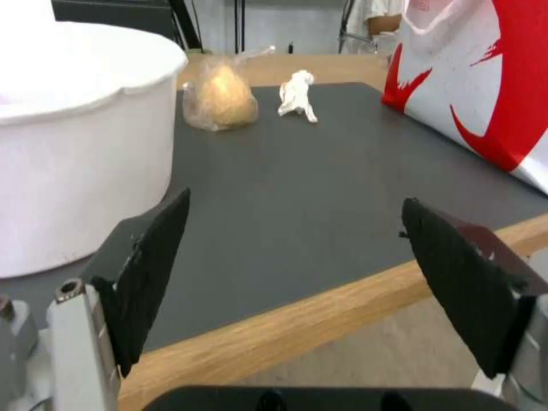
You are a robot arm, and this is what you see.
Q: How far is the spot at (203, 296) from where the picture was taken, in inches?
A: Around 7.5 in
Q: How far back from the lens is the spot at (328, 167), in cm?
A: Around 33.1 cm
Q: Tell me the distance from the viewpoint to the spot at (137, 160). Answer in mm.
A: Around 204 mm
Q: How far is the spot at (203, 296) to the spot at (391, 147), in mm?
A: Around 305 mm
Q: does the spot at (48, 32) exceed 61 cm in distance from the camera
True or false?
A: False
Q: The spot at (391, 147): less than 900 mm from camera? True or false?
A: True
